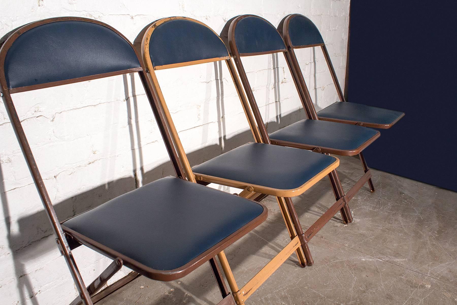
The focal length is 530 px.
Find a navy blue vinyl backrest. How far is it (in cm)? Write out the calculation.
Pixel: (66, 53)
Endpoints: (4, 60), (130, 45)
Size in the image = sqrt((130 - 4)^2 + (60 - 45)^2) = 127 px
Physical size: about 31.7 cm
Depth = focal length * physical size / size in the image = 530 * 31.7 / 127 = 132.3 cm
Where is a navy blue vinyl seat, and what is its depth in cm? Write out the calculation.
Pixel: (165, 222)
Endpoints: (65, 230), (262, 211)
Size in the image = sqrt((262 - 65)^2 + (230 - 211)^2) = 198 px
Physical size: about 46.1 cm
Depth = focal length * physical size / size in the image = 530 * 46.1 / 198 = 123.4 cm
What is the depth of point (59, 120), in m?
1.423
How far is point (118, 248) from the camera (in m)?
1.149
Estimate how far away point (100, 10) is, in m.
1.453
